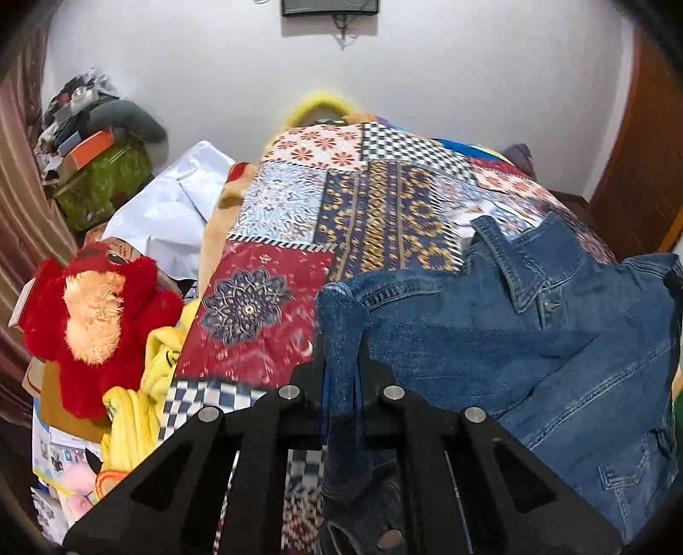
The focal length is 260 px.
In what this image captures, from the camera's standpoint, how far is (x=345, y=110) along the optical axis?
106.3 cm

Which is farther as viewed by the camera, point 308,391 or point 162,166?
point 162,166

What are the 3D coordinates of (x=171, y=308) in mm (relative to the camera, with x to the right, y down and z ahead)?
(-260, 52, 335)

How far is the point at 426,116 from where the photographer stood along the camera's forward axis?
1115 mm

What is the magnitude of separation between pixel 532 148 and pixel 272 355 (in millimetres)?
1811

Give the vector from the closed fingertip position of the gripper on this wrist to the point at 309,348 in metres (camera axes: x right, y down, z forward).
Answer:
(-0.032, 0.038, 0.121)

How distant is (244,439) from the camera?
55 mm

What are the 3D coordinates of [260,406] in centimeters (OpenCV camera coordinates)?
(-2.5, 4.0, 6.9)

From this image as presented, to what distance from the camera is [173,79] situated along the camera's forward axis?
31.74 inches

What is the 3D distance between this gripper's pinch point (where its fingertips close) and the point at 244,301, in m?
0.202

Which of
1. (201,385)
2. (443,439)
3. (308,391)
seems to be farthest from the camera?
(201,385)

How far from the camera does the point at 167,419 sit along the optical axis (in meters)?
0.177

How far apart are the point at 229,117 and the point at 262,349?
1.267 metres

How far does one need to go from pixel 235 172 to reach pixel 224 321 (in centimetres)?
31.1

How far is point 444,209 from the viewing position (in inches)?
15.32

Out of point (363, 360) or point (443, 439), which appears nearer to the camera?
point (443, 439)

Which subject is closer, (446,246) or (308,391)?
(308,391)

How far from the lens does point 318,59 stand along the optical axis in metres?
0.879

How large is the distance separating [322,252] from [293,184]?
13.2 centimetres

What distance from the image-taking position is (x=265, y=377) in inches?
8.90

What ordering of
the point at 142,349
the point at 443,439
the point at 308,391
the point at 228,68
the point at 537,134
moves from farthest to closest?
the point at 537,134 > the point at 228,68 > the point at 142,349 > the point at 308,391 > the point at 443,439

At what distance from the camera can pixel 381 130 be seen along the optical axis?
1.556 ft

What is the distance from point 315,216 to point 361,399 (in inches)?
13.21

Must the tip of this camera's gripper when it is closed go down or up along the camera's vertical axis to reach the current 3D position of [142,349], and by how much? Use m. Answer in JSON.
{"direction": "down", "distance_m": 0.071}

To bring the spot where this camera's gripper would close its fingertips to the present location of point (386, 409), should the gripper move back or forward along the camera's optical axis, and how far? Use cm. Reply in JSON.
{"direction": "back", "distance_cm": 5.7}

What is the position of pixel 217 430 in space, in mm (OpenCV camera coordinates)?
(-35, 43, 57)

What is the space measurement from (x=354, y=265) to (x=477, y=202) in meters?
0.244
